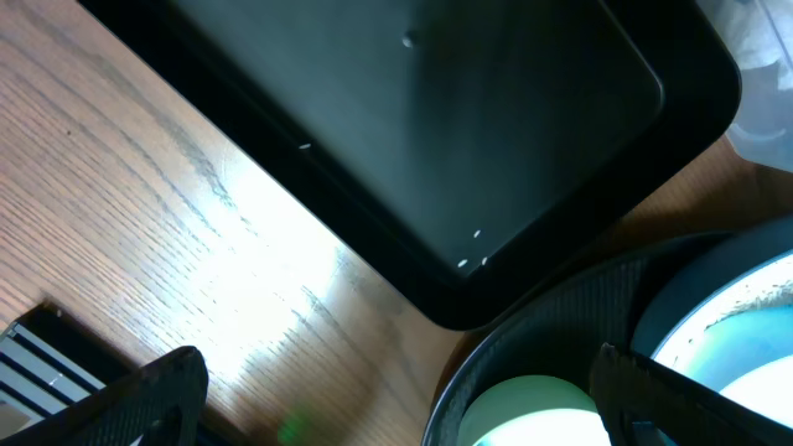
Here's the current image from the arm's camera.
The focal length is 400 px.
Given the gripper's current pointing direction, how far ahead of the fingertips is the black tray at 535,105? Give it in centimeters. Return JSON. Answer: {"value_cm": 16.1}
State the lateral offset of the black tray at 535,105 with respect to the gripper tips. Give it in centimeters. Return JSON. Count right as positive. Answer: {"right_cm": 7.7}
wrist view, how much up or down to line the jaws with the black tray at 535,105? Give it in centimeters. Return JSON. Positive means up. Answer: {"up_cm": 3.3}
